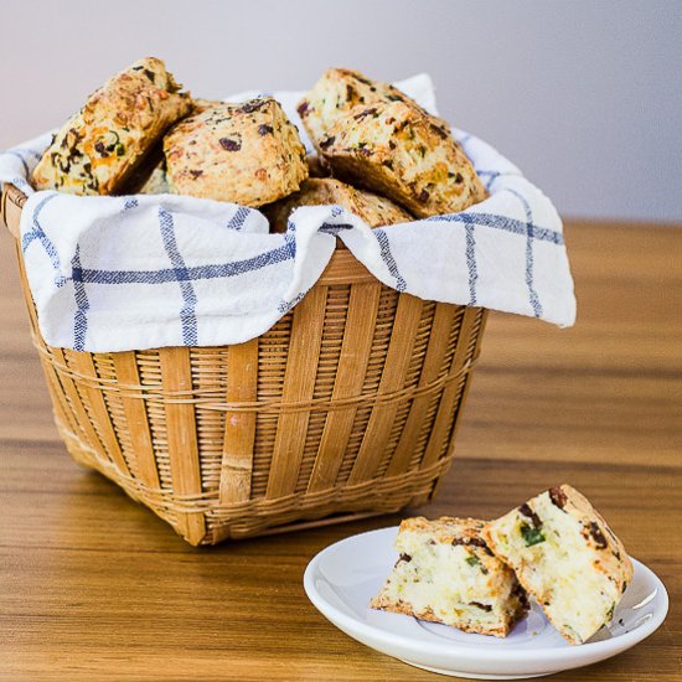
**How far are the plate rim located at (469, 650) and the golden brown scone located at (402, 159) from each other?**
8.8 inches.

**Which of these two is the bigger thing: the golden brown scone located at (402, 159), the plate rim located at (469, 650)?**
The plate rim.

